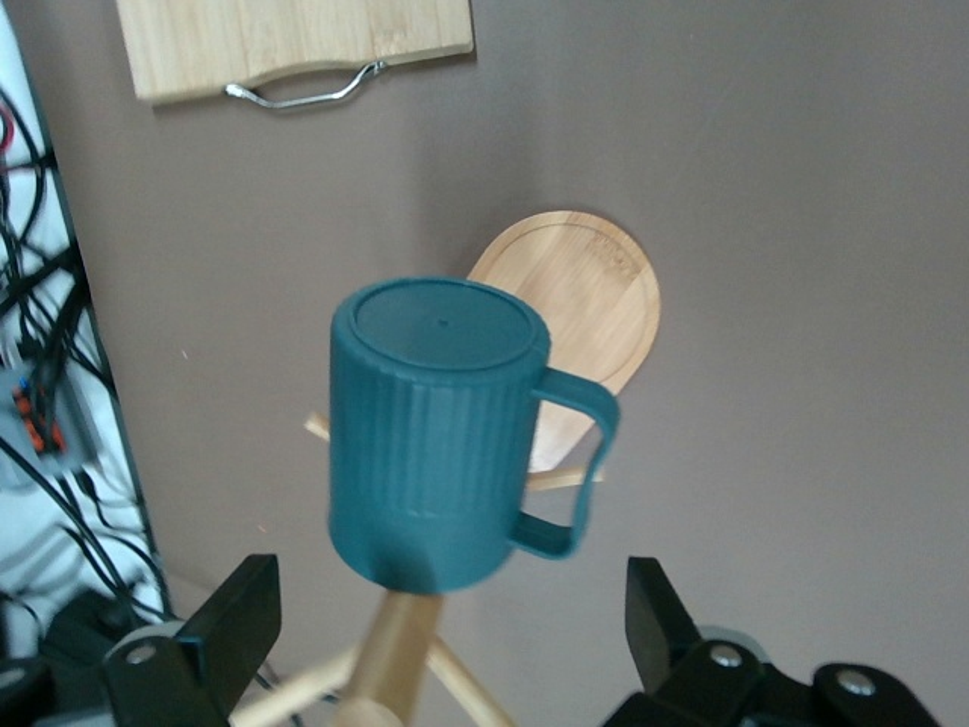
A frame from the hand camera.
Measured at the fingertips, my distance to the cup seen at <442, 377> is 6.1 centimetres.
